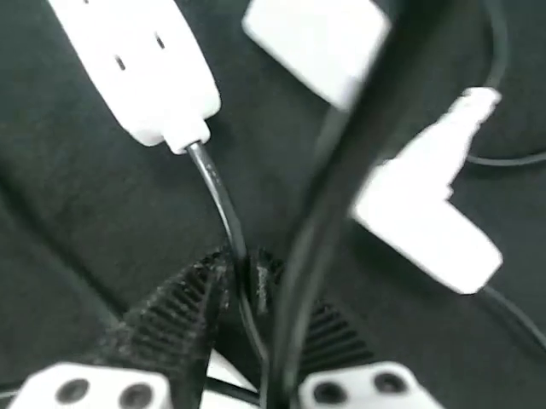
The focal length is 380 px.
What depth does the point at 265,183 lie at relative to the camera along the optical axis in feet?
0.45

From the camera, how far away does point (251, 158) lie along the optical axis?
13.3 cm

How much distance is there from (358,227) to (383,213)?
0.058 ft

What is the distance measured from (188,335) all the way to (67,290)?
0.06 metres

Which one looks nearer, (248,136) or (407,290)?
(248,136)

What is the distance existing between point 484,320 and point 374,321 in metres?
0.05

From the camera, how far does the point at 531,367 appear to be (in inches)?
6.74

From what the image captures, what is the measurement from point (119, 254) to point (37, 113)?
51 millimetres

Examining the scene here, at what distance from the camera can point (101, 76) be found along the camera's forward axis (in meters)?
0.12

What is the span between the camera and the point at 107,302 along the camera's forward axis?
0.437 feet

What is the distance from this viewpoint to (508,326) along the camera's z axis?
16.5 cm

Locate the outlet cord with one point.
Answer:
(217,205)

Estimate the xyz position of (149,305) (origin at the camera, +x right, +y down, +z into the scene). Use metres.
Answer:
(-0.034, 0.026, 0.099)

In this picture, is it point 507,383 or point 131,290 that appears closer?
point 131,290

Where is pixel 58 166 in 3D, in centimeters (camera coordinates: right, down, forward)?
(-7.1, -1.2, 12.3)

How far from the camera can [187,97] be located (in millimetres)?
122

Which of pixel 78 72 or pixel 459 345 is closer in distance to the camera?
pixel 78 72

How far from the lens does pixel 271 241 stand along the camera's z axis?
14.3cm
